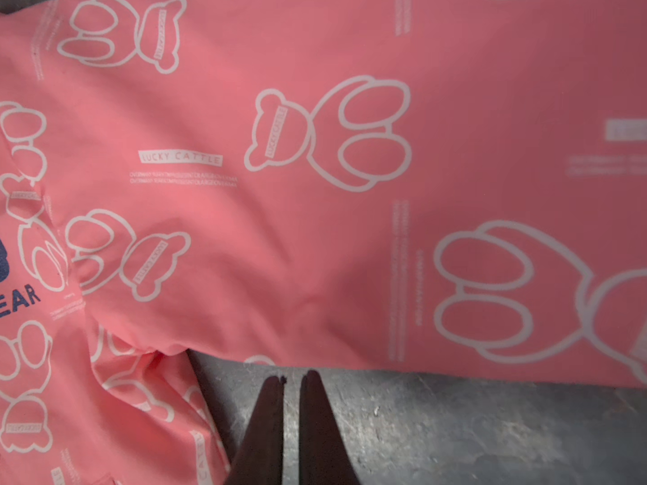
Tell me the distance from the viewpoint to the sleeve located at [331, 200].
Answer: 12.3cm
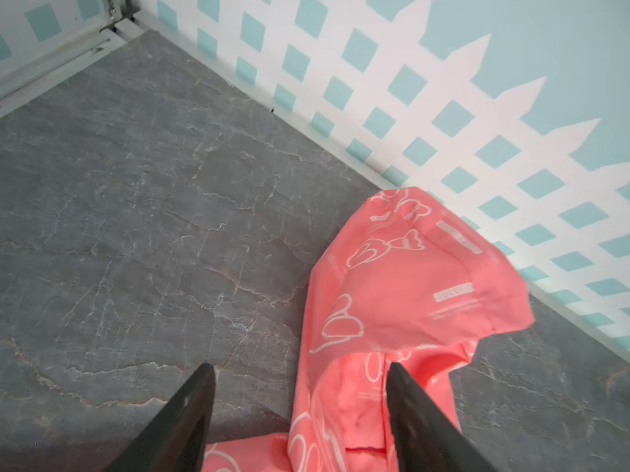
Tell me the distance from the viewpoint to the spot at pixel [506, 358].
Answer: 31.7cm
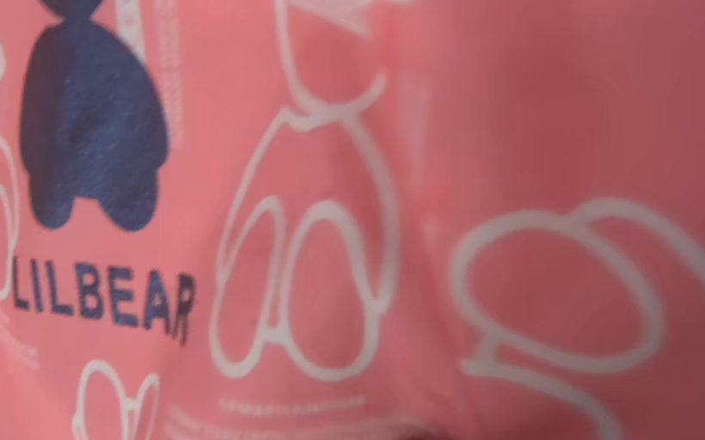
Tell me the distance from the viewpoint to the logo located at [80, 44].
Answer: 10.7cm
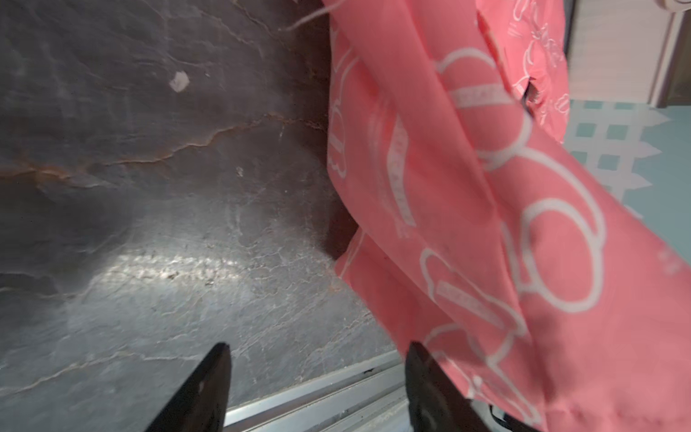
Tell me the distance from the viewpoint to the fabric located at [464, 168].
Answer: 9.8cm
